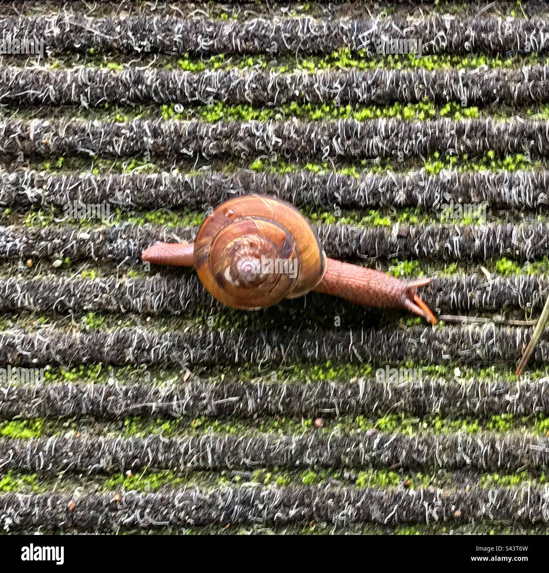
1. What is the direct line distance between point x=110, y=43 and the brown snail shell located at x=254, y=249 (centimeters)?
About 5.6 cm apart.
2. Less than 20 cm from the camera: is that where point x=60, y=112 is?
Yes
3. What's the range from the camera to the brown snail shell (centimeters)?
Maybe 14.3 cm.
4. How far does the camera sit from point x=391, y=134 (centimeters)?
I'd estimate 15.9 cm.
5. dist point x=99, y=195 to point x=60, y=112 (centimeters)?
~2.0 cm
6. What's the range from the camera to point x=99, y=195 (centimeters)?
Its depth is about 16.0 cm.
